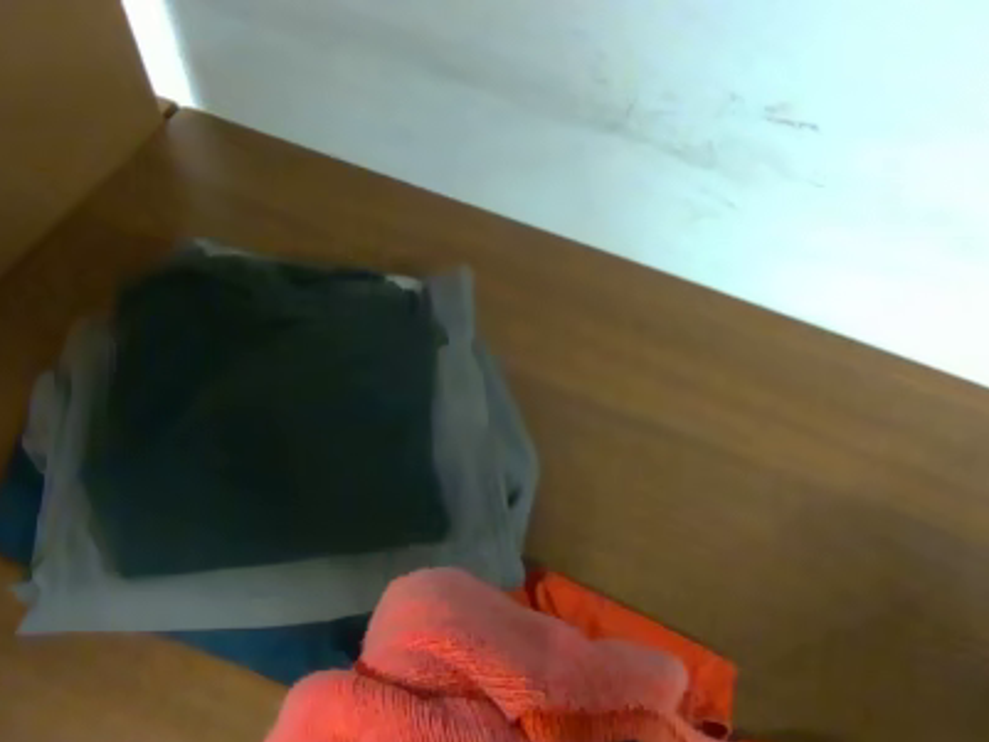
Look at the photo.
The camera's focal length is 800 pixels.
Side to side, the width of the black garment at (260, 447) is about 17.9 centimeters.
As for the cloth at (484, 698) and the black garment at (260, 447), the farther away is the black garment.
